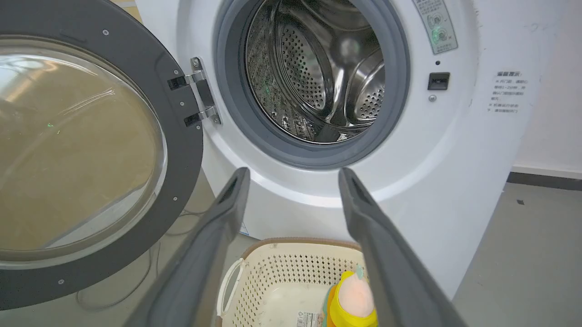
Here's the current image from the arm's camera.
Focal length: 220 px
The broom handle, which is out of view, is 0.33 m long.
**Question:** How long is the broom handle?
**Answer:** 0.33 m

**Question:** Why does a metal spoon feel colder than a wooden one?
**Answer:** Metal conducts heat away from your hand faster than wood does.

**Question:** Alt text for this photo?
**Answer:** A robot gripper faces an open front-loading washing machine with a cream basket below it.

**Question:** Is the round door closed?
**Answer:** No, it's open.

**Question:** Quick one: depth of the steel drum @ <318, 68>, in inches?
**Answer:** Around 27.6 inches

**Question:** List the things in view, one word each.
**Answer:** washer, door, drum, hinge, basket, gripper, floor

